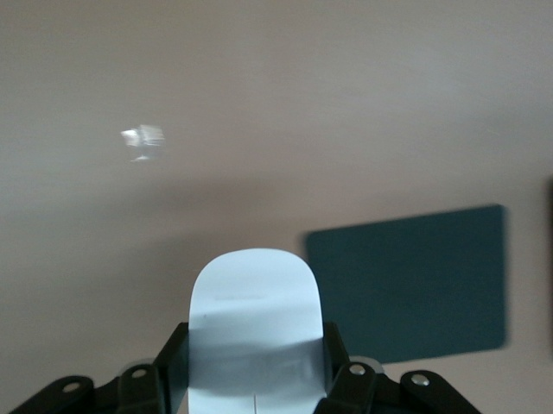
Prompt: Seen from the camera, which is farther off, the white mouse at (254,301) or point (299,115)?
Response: Point (299,115)

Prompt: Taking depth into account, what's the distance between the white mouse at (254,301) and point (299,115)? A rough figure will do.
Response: Approx. 211 mm

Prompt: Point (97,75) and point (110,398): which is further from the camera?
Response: Point (97,75)

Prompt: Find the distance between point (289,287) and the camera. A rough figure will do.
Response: Approx. 147 mm

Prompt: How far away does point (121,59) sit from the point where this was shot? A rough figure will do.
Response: Approx. 300 mm

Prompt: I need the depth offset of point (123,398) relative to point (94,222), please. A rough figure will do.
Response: Approx. -235 mm

